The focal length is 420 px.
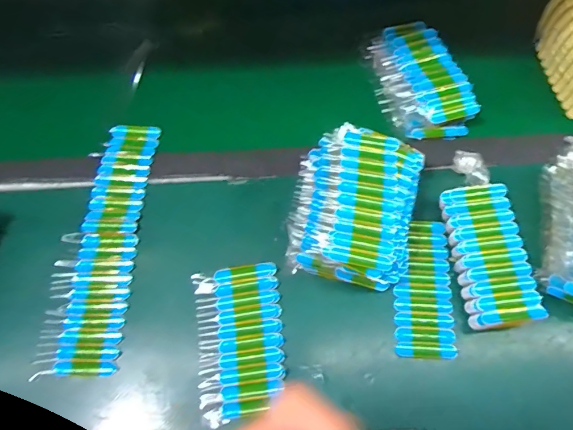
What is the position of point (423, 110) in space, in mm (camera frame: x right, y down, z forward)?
(175, -133, 524)

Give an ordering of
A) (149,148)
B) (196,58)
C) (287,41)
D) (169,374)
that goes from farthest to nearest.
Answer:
(287,41) → (196,58) → (149,148) → (169,374)

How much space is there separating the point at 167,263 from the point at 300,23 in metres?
0.81

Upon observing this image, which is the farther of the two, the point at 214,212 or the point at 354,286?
the point at 214,212

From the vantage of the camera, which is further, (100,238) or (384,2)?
(384,2)

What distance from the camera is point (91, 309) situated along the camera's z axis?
0.46 m

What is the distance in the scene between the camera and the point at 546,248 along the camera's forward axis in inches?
17.95

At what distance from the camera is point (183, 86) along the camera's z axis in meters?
0.75

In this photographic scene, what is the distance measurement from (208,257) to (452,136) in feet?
1.14

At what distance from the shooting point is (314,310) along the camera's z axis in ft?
1.50

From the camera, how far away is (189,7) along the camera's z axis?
93.2cm

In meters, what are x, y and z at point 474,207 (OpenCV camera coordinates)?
(0.213, -0.009, 0.462)

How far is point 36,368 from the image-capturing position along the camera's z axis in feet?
1.45

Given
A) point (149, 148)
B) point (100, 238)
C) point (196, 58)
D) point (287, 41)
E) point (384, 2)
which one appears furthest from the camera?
point (287, 41)

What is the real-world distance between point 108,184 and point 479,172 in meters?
0.45

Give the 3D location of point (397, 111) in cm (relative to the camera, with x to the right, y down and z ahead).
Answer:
(14.9, -13.9, 55.5)

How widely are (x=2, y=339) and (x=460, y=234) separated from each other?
0.50 metres

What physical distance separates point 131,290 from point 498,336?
404 mm

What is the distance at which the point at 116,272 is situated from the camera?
0.48 metres

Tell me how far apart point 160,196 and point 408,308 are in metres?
0.32

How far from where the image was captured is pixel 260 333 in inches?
17.44

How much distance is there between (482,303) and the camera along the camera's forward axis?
422 mm

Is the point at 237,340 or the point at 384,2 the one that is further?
the point at 384,2
